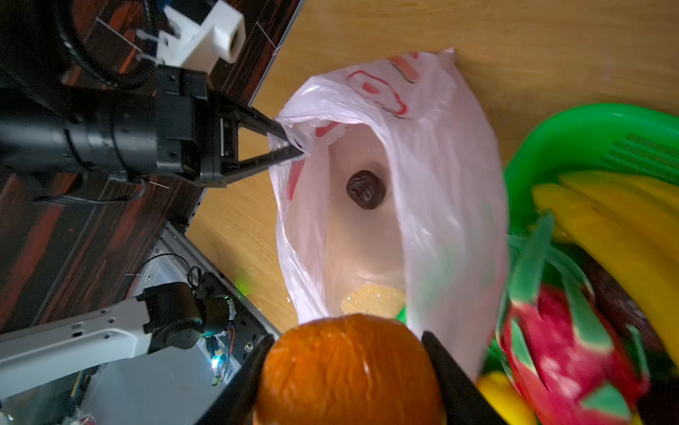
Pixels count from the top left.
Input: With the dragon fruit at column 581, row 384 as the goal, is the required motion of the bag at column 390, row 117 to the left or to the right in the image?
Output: Right
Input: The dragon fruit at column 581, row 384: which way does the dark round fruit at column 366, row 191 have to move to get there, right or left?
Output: Right
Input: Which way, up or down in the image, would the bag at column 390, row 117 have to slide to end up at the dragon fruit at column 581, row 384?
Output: Down
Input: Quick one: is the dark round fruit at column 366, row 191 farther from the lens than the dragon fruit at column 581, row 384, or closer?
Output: Farther
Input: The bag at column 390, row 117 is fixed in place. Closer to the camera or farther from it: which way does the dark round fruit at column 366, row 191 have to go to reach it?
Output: Closer
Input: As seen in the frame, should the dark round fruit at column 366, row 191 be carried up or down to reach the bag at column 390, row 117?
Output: Up
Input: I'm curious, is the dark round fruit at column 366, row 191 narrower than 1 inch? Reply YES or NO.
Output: NO
